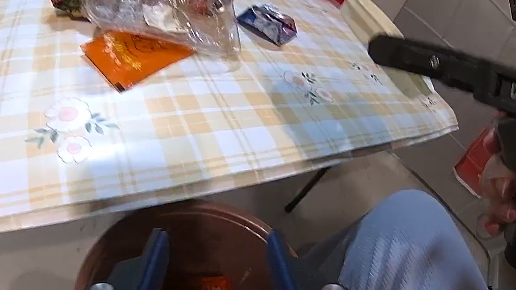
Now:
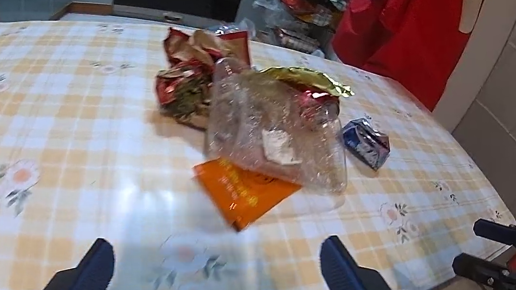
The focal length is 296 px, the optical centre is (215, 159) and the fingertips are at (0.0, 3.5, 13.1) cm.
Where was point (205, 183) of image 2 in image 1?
[90, 56]
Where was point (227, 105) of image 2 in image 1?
out of view
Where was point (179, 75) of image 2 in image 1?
out of view
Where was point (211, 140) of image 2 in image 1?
[91, 17]
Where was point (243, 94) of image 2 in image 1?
out of view
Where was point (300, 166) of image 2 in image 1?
[186, 33]
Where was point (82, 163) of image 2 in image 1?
out of view
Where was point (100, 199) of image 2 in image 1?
out of view
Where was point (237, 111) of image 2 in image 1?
out of view
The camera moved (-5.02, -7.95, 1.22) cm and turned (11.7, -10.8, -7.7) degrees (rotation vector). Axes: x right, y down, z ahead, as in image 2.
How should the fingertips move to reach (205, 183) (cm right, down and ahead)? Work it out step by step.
In image 1: (90, 56)
Lens distortion: too large to triangulate
Depth ≈ 28.3 cm
Right of the camera = (x - centre x) × depth / focal length = (205 - 215) × 28.3 / 296 = -1.0 cm
Down from the camera = (y - centre y) × depth / focal length = (183 - 159) × 28.3 / 296 = 2.3 cm
Offset = (right, down, depth) - fingertips = (-1.0, 2.3, 28.3) - (0.0, 3.5, 13.1) = (-1.0, -1.2, 15.2) cm
Would the fingertips close on that exact spot? no
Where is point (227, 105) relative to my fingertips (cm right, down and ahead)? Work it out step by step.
In image 1: out of view, so can't triangulate
Depth ≈ 29.3 cm
Right of the camera = (x - centre x) × depth / focal length = (227 - 215) × 29.3 / 296 = 1.2 cm
Down from the camera = (y - centre y) × depth / focal length = (105 - 159) × 29.3 / 296 = -5.3 cm
Offset = (right, down, depth) - fingertips = (1.2, -5.3, 29.3) - (0.0, 3.5, 13.1) = (1.2, -8.8, 16.2) cm
Would the fingertips close on that exact spot? no
